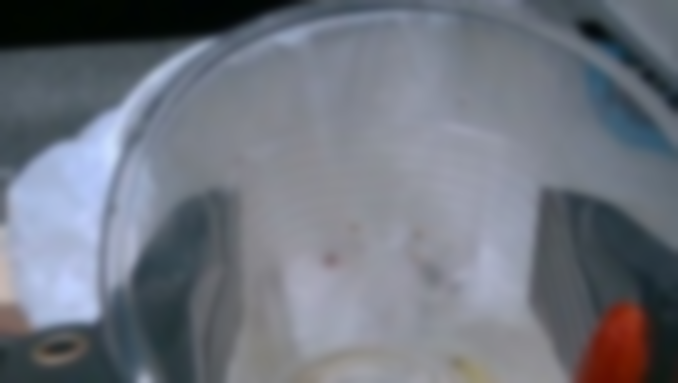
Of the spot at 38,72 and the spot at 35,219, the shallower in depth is the spot at 35,219.
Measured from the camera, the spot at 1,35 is 117 cm away.
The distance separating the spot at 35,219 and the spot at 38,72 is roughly 129 cm.
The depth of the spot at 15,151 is 123 cm.
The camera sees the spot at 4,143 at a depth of 123 cm.
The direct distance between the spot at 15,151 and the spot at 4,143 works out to 3 cm.
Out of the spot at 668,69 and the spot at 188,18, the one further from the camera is the spot at 188,18.
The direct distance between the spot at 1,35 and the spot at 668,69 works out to 125 cm.
